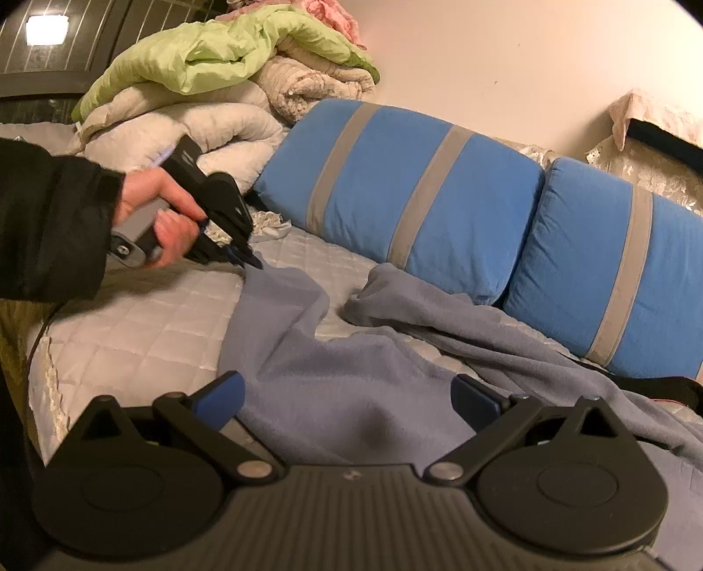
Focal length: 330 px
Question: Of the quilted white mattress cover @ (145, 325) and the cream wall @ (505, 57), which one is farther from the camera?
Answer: the cream wall

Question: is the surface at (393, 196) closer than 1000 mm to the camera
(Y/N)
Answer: Y

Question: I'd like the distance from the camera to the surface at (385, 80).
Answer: approx. 950 mm

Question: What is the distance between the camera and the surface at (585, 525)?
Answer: approx. 32 mm

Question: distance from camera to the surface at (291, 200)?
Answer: approx. 671 mm

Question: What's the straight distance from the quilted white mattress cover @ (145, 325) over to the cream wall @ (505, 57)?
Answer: approx. 1070 mm

